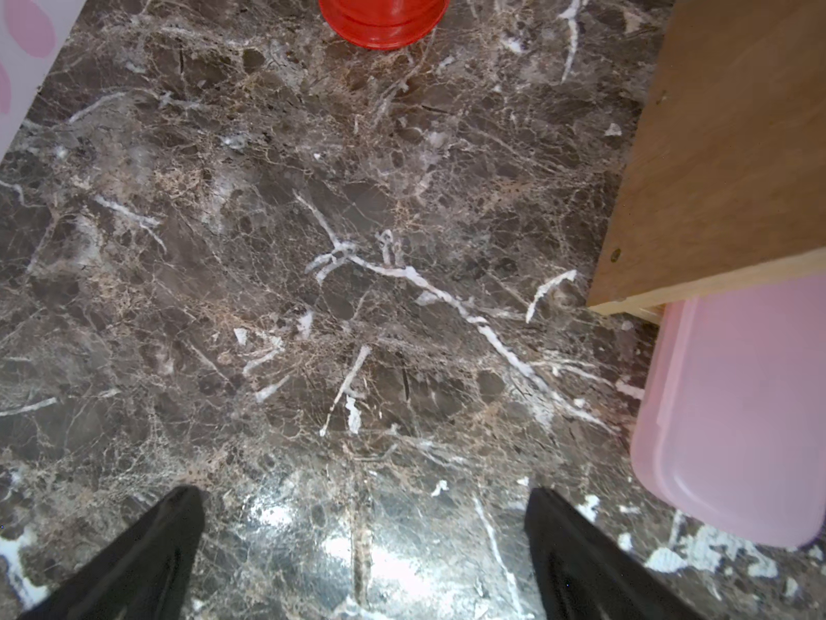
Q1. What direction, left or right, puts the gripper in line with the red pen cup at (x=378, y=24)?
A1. Right.

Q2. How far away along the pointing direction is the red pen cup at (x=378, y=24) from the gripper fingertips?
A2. 205 millimeters.

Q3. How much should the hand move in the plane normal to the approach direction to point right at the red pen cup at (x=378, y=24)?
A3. Right 11 millimeters, up 138 millimeters.

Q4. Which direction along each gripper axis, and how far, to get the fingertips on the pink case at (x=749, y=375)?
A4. Right 202 millimeters, down 22 millimeters, forward 83 millimeters.

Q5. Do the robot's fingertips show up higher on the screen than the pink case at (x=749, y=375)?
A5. No.

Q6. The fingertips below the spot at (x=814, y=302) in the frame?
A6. Yes.

